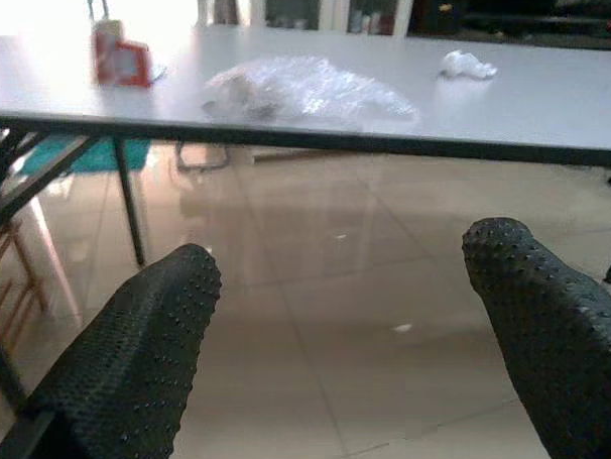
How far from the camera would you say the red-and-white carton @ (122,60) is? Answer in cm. ~43.5 centimeters.
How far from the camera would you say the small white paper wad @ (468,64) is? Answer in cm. ~59.8 centimeters.
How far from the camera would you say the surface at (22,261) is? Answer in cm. ~91.8 centimeters.
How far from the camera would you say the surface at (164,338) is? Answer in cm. ~7.0 centimeters.
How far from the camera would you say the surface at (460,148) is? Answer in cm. ~39.4 centimeters.
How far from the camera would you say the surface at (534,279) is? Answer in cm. ~7.4 centimeters.
